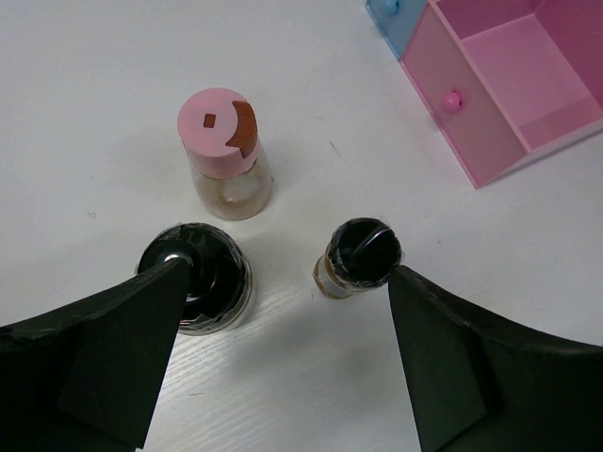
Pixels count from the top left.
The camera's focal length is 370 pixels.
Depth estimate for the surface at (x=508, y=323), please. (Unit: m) 0.087 m.
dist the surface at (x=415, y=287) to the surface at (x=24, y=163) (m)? 0.343 m.
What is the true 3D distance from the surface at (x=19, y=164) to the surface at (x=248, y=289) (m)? 0.246 m.
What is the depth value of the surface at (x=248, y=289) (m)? 0.220 m.
